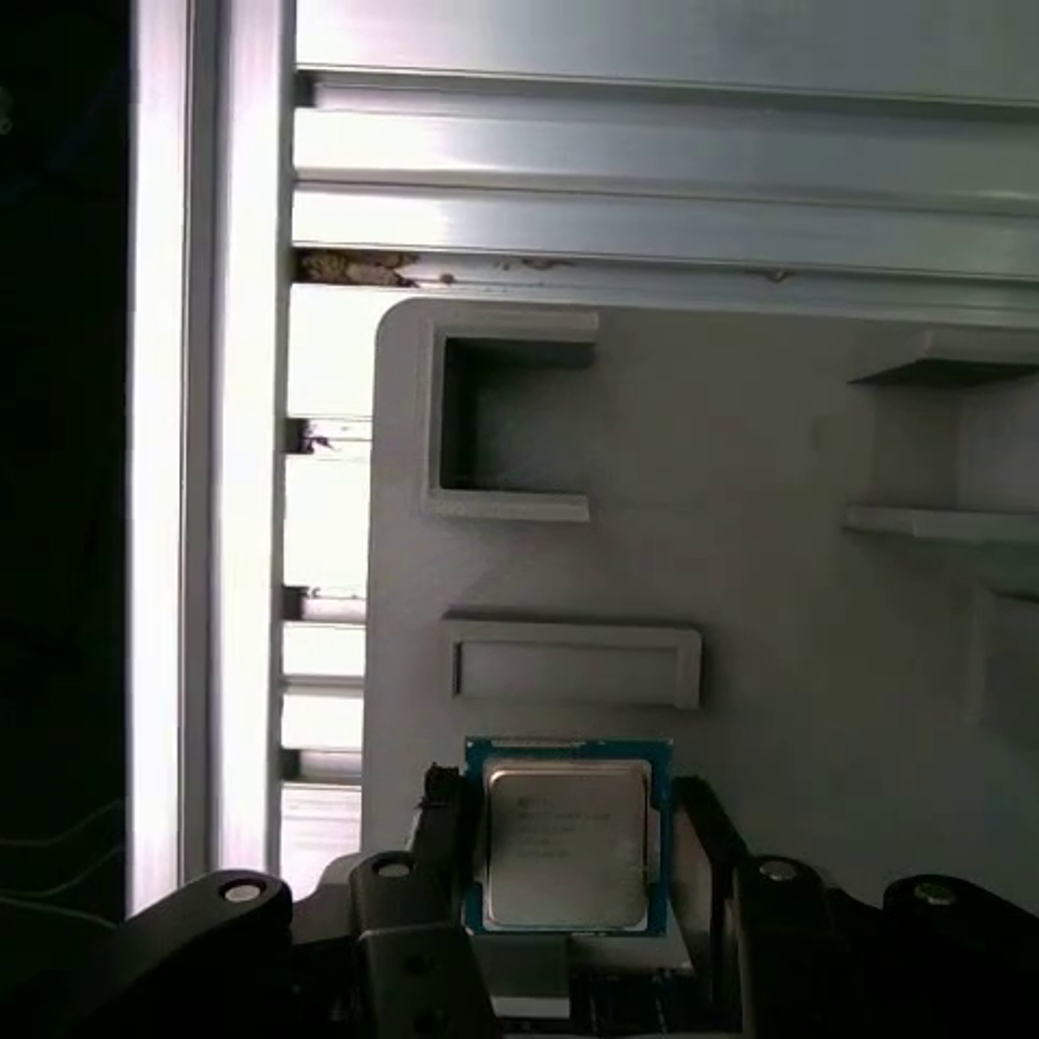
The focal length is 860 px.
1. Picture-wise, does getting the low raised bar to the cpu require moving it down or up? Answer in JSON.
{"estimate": "down"}
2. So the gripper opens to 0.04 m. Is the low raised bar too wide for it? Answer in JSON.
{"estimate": false}
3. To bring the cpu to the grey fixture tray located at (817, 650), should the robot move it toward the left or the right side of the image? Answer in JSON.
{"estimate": "right"}
